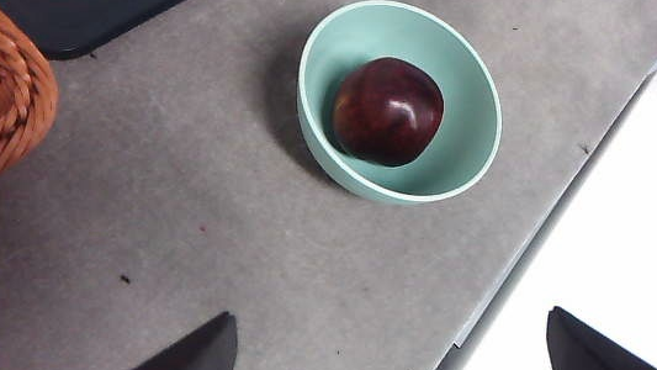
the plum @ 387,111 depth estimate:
0.30 m.
